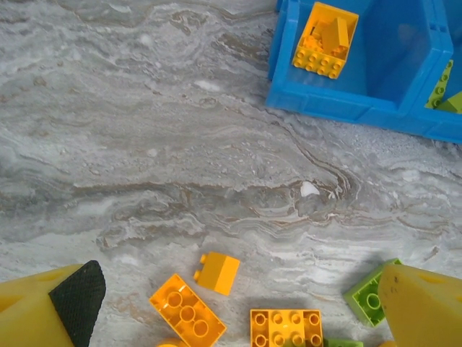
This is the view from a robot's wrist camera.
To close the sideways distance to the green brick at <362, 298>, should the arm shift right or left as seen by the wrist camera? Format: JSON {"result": "right"}
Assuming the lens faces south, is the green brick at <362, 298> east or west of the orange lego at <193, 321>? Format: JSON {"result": "west"}
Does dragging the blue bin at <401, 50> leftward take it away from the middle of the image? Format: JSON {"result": "no"}
